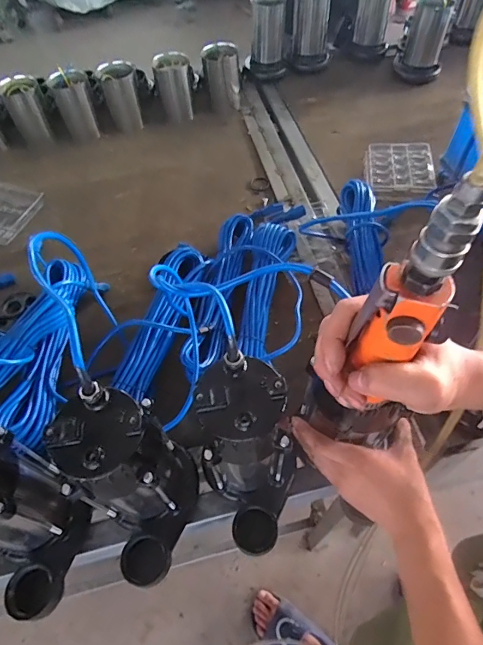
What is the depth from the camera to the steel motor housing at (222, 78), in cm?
107.3
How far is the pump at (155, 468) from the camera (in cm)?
44.1
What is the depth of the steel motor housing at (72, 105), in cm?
103.5
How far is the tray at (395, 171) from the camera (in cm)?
90.4
